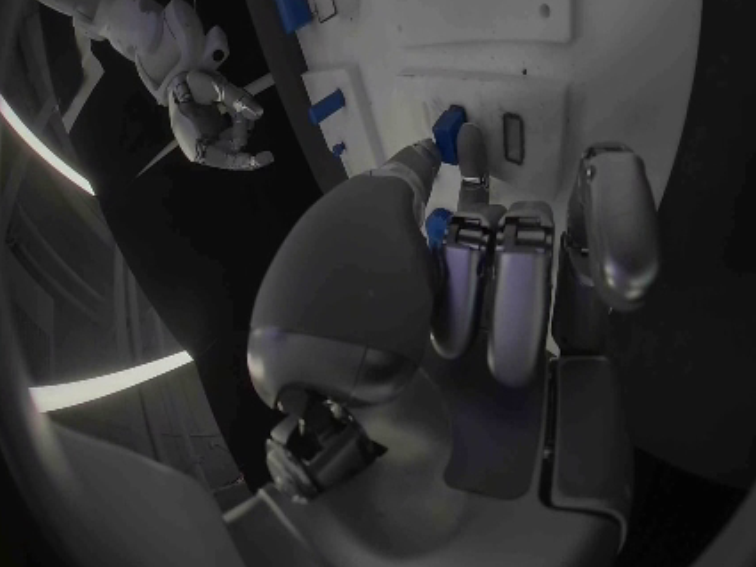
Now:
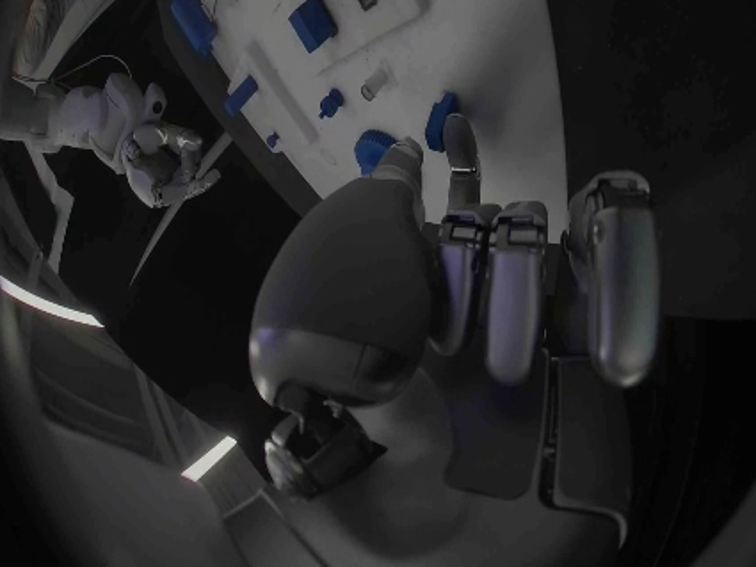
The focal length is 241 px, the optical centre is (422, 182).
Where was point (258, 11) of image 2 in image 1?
[376, 49]
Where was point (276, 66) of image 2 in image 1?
[373, 101]
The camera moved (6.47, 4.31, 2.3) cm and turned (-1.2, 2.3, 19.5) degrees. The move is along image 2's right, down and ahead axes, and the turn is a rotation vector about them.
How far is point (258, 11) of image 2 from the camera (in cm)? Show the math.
Same point in image 1: (376, 49)
Lens distortion: too large to triangulate
Depth by eye ~ 15.4 cm
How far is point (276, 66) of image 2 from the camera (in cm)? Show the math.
Same point in image 1: (373, 101)
Lens distortion: too large to triangulate
Depth by eye ~ 19.5 cm
